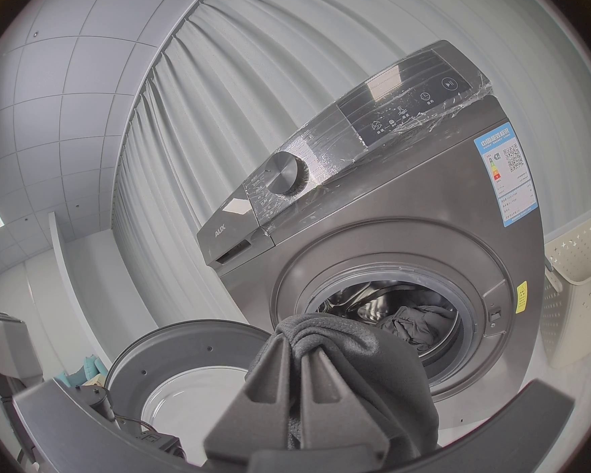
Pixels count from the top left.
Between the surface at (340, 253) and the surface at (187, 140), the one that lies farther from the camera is the surface at (187, 140).
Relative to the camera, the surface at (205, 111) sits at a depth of 932 mm.
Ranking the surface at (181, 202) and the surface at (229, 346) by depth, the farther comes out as the surface at (181, 202).
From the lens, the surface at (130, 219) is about 1837 mm away.
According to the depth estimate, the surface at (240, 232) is 308 mm from the camera.
